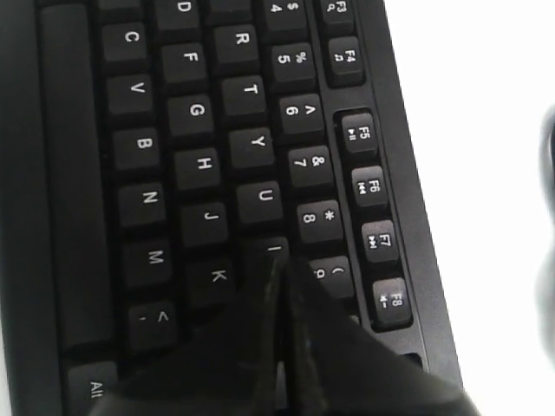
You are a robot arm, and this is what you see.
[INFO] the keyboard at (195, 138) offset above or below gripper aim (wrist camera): up 4.0 cm
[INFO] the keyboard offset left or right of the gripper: left 2.8 cm
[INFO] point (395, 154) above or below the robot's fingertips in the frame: above
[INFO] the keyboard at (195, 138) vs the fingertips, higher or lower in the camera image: higher
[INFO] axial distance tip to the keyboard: 4.1 cm
